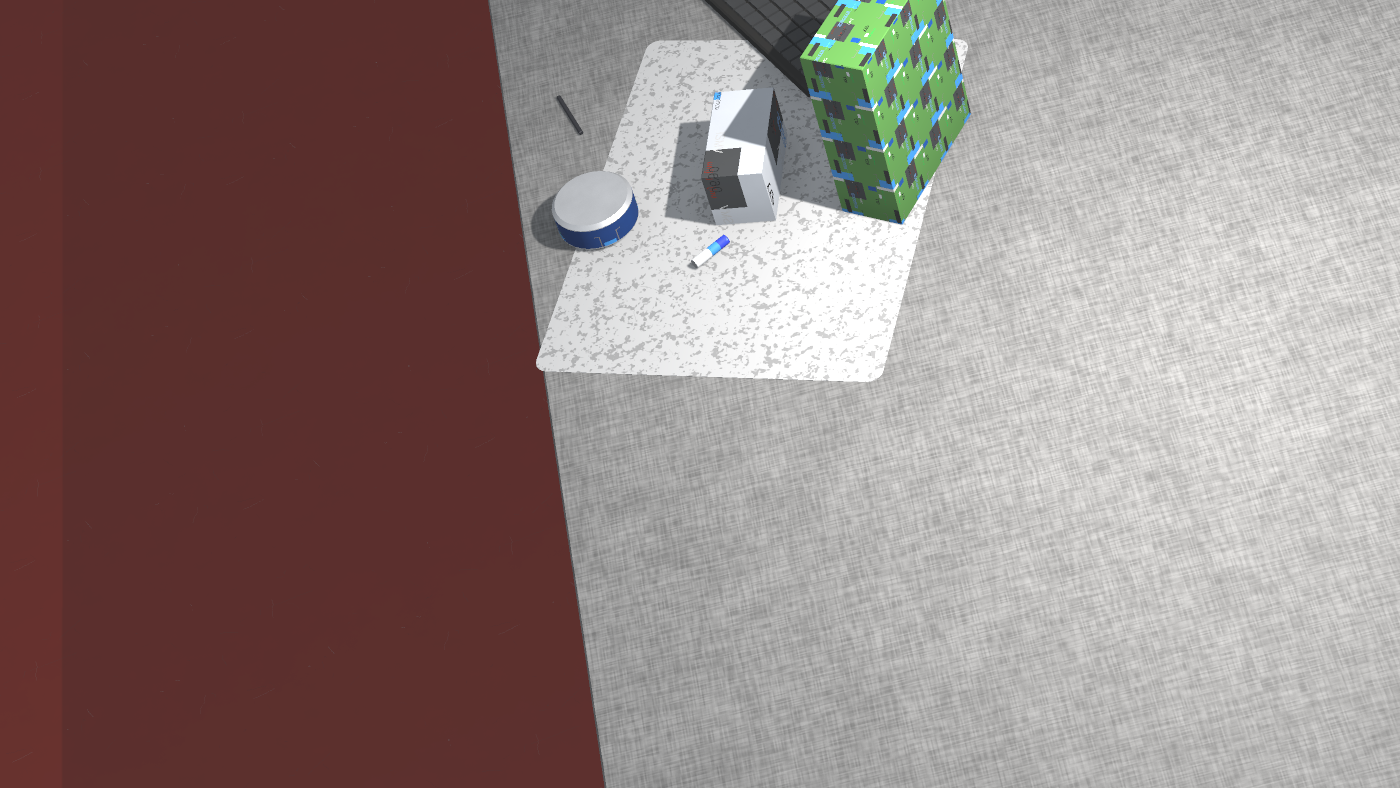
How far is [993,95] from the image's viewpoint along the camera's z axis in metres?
3.159

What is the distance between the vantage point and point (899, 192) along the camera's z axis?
9.985 feet

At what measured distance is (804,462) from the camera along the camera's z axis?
289.3 cm

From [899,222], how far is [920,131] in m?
0.092

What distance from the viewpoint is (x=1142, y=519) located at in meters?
2.758

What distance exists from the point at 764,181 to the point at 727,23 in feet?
1.047

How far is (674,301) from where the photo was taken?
307.1 centimetres

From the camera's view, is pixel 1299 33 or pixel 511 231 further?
pixel 511 231

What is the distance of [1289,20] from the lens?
3132 millimetres

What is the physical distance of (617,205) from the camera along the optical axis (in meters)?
3.129

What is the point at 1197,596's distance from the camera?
8.822 ft

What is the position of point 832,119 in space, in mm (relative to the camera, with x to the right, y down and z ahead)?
(128, -266, 2992)

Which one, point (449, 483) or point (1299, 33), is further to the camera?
point (449, 483)

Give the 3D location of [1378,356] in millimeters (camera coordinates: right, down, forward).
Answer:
(620, -34, 2818)

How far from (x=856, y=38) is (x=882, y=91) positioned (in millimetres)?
58

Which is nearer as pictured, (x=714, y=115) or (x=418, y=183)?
(x=714, y=115)

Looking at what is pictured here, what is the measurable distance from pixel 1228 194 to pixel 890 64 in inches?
13.91
